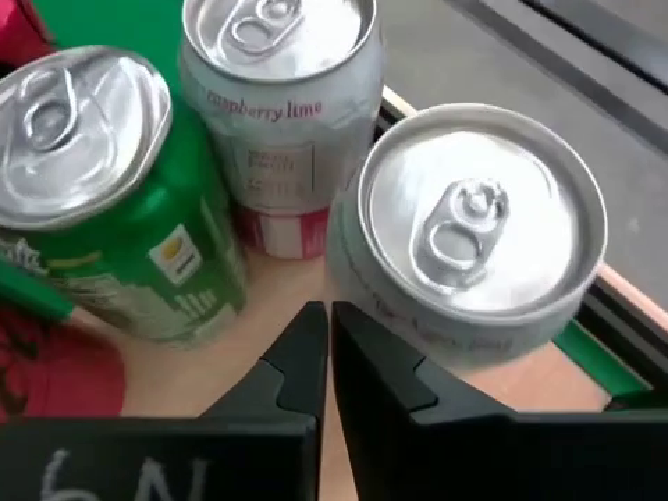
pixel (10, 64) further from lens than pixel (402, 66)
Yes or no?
No.
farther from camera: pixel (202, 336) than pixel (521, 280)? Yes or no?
Yes.
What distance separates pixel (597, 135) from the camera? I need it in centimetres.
137.2 cm.
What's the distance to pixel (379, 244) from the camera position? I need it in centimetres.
11.1 cm.
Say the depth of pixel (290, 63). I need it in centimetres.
12.0 cm.
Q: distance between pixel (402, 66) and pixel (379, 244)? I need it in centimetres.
147.5 cm.
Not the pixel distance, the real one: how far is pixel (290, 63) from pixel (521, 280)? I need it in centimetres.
8.0 cm.
